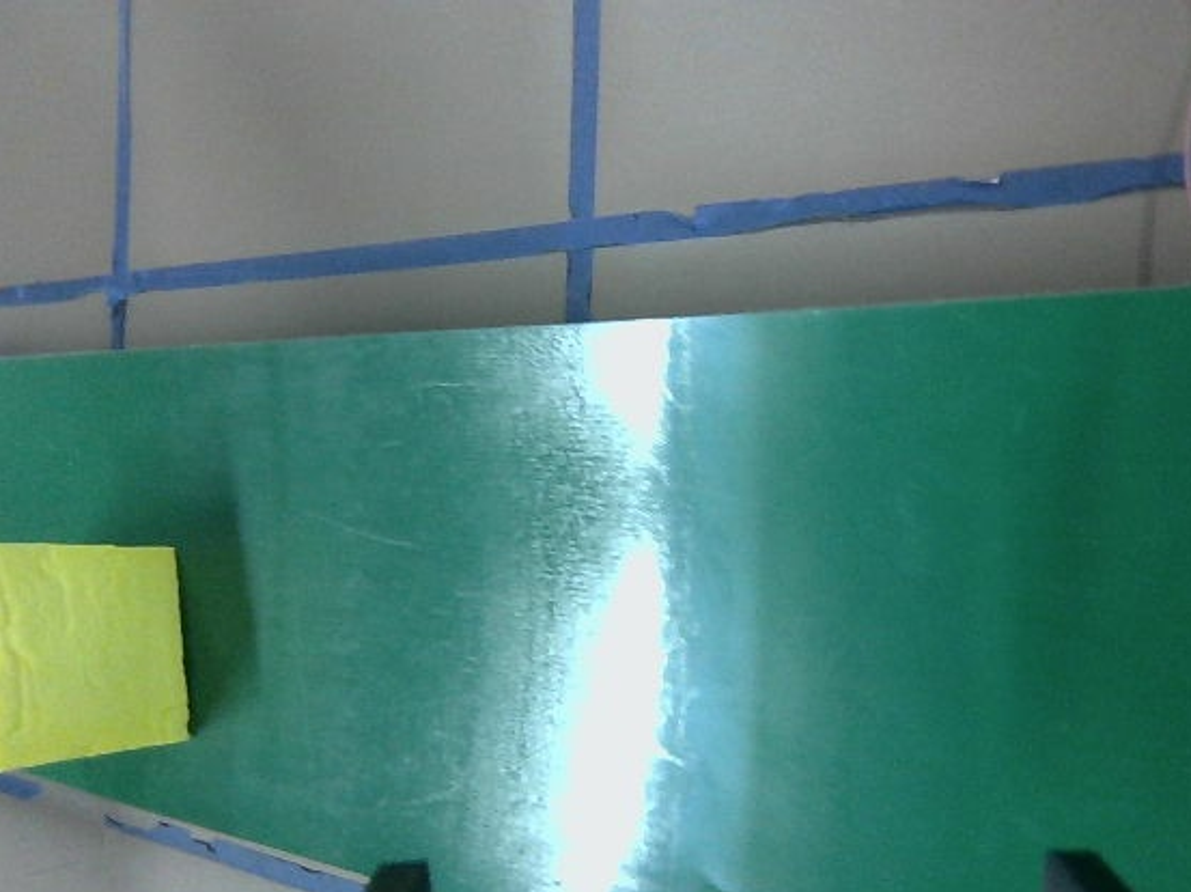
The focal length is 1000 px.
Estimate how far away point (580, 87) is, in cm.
32.4
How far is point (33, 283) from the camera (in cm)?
47.5
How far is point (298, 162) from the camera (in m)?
0.388
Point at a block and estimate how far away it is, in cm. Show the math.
Position in the image: (74, 684)
Endpoints: (77, 546), (77, 759)
Span in the image = 759 - 546 = 213 px
Physical span ≈ 6.3 cm
Distance = focal length · physical span / span in the image = 1000 · 6.3 / 213 = 29.6 cm
